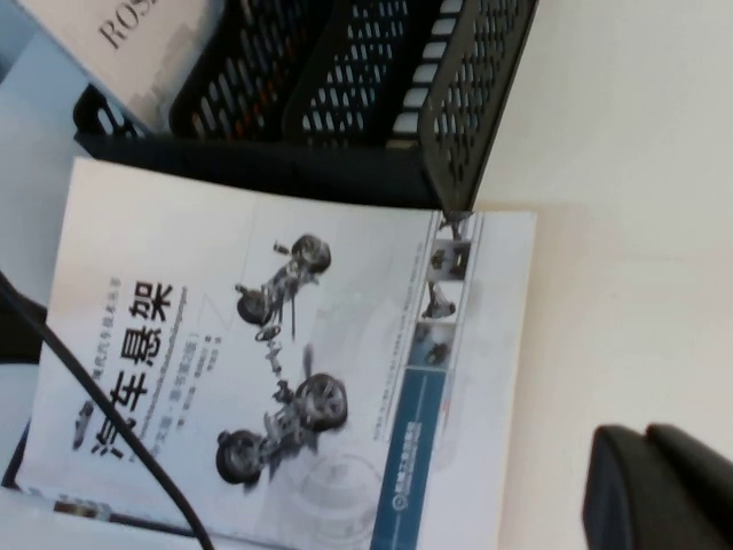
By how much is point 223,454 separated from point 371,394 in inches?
3.28

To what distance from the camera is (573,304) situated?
38.8cm

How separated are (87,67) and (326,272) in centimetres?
18.8

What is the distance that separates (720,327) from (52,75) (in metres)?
0.561

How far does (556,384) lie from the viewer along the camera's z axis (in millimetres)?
368

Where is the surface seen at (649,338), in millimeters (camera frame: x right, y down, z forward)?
(149, 26, 365)

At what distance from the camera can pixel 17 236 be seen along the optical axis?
52.8 centimetres

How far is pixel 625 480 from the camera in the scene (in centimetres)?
9.5

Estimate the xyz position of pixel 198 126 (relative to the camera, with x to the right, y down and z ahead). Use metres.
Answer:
(-0.109, -0.107, 0.460)

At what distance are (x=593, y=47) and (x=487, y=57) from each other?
0.094 meters

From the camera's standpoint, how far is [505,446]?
35.2cm

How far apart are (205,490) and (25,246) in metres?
0.271

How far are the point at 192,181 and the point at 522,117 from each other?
222 mm

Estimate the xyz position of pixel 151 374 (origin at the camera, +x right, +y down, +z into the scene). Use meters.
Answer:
(-0.120, 0.048, 0.395)

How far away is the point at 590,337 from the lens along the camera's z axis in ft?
1.230

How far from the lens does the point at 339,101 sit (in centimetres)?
50.2

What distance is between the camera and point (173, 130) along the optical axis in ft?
1.465

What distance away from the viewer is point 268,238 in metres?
0.415
